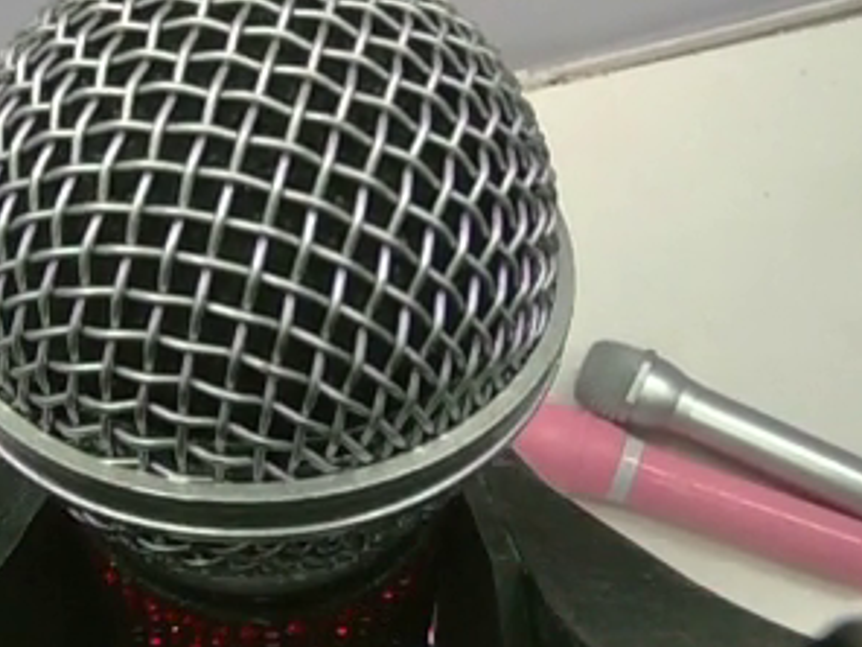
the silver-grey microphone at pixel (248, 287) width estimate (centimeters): 5
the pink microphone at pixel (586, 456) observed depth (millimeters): 611
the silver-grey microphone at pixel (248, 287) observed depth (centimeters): 8
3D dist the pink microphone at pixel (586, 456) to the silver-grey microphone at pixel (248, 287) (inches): 22
